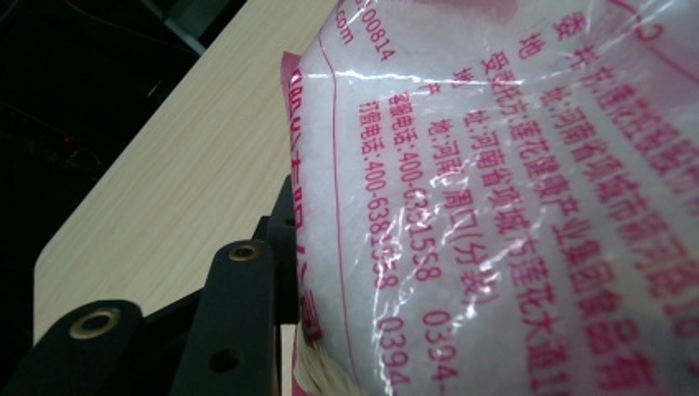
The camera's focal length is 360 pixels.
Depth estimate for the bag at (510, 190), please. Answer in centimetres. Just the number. 7.0
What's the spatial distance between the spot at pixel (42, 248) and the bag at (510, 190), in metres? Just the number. 1.530
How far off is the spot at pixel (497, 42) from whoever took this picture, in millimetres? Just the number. 82
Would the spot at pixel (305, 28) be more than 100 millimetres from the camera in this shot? yes
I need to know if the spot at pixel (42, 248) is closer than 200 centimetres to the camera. yes
